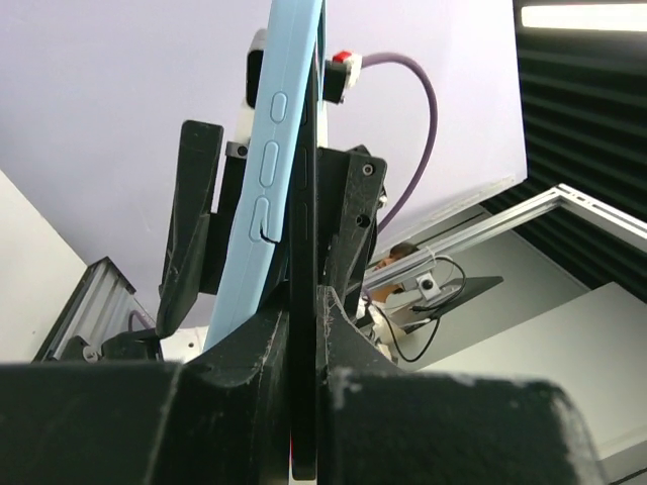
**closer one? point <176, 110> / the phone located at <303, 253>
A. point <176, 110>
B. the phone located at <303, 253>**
B.

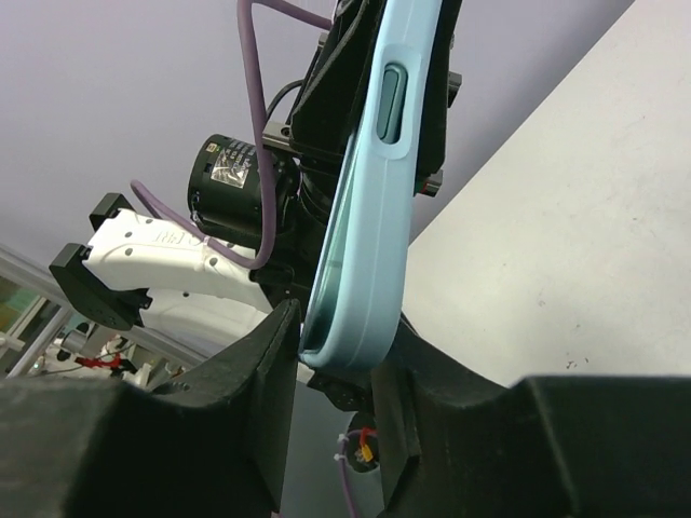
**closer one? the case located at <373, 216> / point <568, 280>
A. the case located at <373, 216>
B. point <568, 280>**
A.

